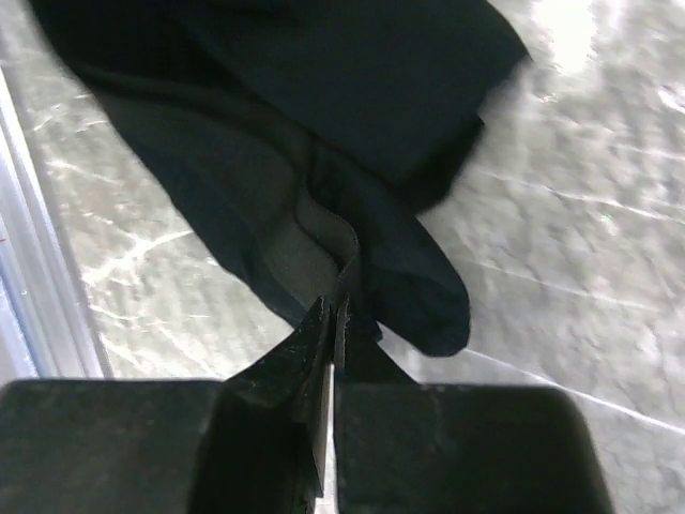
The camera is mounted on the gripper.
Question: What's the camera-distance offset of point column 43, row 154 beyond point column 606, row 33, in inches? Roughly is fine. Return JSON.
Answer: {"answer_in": 4}

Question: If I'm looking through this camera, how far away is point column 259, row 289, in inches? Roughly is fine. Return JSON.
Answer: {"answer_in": 8}

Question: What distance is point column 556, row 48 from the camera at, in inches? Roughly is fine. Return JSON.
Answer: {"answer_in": 6}

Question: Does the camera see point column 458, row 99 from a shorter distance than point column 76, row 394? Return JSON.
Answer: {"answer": false}

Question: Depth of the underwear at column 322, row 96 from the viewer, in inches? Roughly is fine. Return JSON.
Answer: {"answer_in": 7}

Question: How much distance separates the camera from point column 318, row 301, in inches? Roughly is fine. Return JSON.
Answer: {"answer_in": 6}

